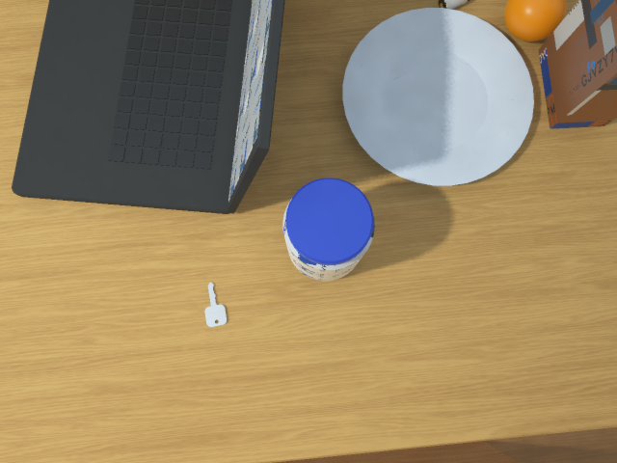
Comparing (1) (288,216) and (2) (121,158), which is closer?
(1) (288,216)

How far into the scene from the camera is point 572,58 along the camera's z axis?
51.8 cm

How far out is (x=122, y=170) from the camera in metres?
0.550

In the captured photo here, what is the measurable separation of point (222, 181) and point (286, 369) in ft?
0.685

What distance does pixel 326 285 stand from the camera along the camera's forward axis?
1.769 feet

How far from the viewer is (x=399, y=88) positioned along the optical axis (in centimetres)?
57.7

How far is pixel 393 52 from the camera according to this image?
1.905 feet

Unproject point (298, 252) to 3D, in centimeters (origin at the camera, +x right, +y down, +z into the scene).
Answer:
(-0.9, 1.7, 43.1)

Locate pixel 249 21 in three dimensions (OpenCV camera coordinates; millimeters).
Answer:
(-68, -240, 584)

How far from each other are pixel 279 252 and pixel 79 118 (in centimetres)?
26.5

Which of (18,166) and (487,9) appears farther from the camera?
(487,9)

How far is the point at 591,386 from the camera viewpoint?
1.706ft

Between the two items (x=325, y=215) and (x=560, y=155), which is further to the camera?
(x=560, y=155)

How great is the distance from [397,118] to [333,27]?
134 mm

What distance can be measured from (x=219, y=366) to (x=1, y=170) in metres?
0.324

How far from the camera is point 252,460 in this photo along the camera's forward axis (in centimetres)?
50.7

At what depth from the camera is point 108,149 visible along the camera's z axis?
555mm
